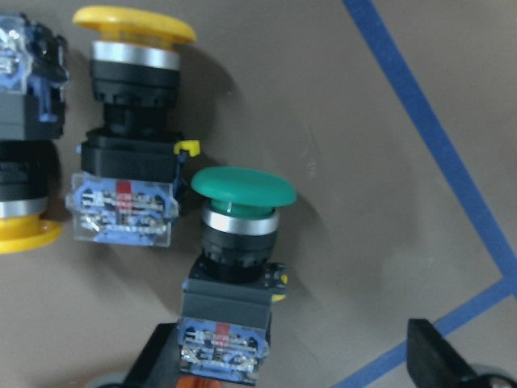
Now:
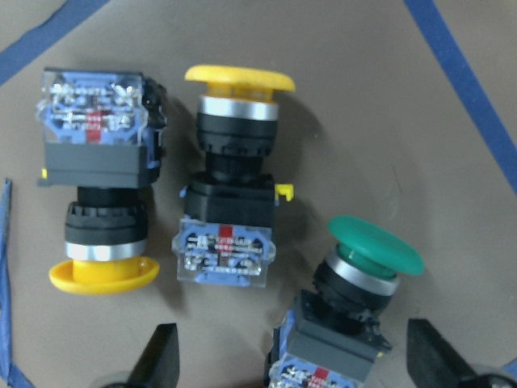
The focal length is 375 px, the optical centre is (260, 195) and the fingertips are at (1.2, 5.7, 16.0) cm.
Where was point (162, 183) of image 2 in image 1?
[66, 142]
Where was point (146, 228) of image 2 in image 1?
[45, 187]
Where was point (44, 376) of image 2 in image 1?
out of view
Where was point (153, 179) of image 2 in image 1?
[52, 134]
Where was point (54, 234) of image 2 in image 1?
out of view
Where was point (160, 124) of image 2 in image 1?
[57, 77]
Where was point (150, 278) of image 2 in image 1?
[51, 238]
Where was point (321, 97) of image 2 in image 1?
[233, 52]
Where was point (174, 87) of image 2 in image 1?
[76, 39]
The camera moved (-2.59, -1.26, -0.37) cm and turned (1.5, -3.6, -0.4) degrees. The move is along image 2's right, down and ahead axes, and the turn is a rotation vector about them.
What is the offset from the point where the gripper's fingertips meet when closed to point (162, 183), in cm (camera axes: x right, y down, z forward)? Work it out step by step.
Match in image 1: (66, 142)
Lens distortion: small
With the camera's turn undone = (66, 142) rotated by (-1.5, 3.6, 0.4) degrees = (96, 152)
Disparity in x = 96 - 162 = -66 px
Pixels from centre = 96 - 260 = -164 px
Depth = (focal length × move right - pixels from centre × move ahead) / disparity = (375 × (-2.59) - (-164) × (-0.37)) / (-66) = (-971.25 - 60.68) / (-66) = -1031.93 / (-66) = 15.6 cm
Right of the camera = (x - centre x) × depth / focal length = (162 - 260) × 15.6 / 375 = -4.1 cm
Down from the camera = (y - centre y) × depth / focal length = (183 - 195) × 15.6 / 375 = -0.5 cm
Offset = (right, down, depth) - fingertips = (-4.1, -0.5, 15.6) - (1.2, 5.7, 16.0) = (-5.3, -6.2, -0.4) cm
Between the fingers? no
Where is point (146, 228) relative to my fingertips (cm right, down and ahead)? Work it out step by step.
Match in image 1: (45, 187)
Lens distortion: small
With the camera's turn undone = (45, 187) rotated by (-1.5, 3.6, 0.4) degrees = (75, 196)
Disparity in x = 75 - 146 = -71 px
Pixels from centre = 75 - 260 = -185 px
Depth = (focal length × move right - pixels from centre × move ahead) / disparity = (375 × (-2.59) - (-185) × (-0.37)) / (-71) = (-971.25 - 68.45) / (-71) = -1039.7 / (-71) = 14.6 cm
Right of the camera = (x - centre x) × depth / focal length = (146 - 260) × 14.6 / 375 = -4.4 cm
Down from the camera = (y - centre y) × depth / focal length = (228 - 195) × 14.6 / 375 = 1.3 cm
Offset = (right, down, depth) - fingertips = (-4.4, 1.3, 14.6) - (1.2, 5.7, 16.0) = (-5.6, -4.4, -1.4) cm
Between the fingers? no
